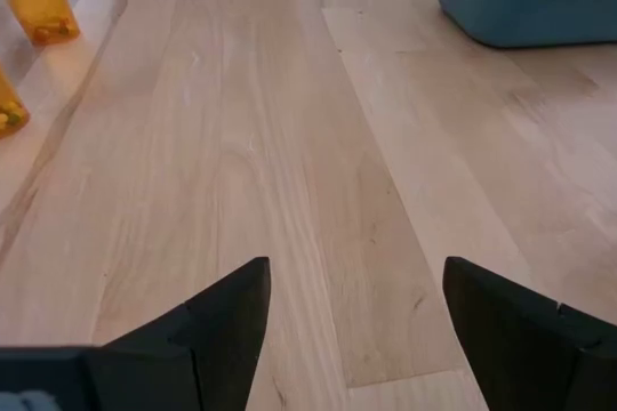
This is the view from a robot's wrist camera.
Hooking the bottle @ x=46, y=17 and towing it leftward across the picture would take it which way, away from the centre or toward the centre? away from the centre
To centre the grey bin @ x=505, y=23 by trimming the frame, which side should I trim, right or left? left
